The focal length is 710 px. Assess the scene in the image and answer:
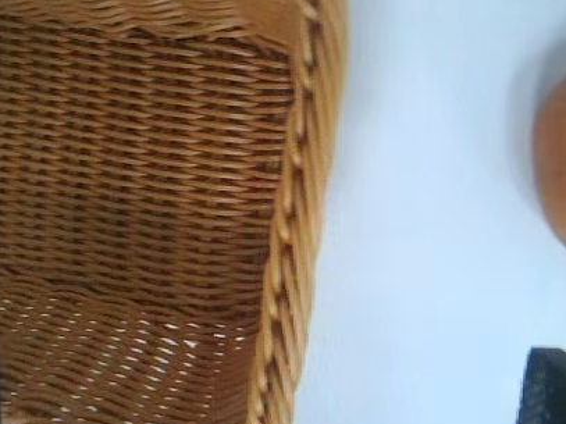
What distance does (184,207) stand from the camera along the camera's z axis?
31.5 centimetres

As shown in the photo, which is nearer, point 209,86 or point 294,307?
point 294,307

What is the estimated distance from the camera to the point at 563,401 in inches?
4.26

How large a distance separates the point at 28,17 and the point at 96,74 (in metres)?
0.041

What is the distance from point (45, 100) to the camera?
12.97 inches

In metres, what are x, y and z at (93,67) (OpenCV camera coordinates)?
(-0.086, -0.066, 0.322)

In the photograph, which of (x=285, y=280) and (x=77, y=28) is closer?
(x=285, y=280)

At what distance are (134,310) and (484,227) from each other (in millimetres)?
159

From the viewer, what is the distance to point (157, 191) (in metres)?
0.319

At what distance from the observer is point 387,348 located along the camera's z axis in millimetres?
304

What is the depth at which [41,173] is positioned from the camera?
1.098 feet

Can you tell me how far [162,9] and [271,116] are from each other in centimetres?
6.2

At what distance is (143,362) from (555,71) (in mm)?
201

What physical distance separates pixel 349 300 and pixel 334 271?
14 millimetres

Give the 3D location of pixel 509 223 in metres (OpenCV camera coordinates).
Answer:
(0.089, 0.004, 0.285)

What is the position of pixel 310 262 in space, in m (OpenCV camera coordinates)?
(0.008, 0.015, 0.214)

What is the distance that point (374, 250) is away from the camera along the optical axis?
0.985 ft

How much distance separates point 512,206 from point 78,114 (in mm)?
194

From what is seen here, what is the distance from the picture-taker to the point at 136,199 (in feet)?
1.057

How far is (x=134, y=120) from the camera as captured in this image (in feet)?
1.048
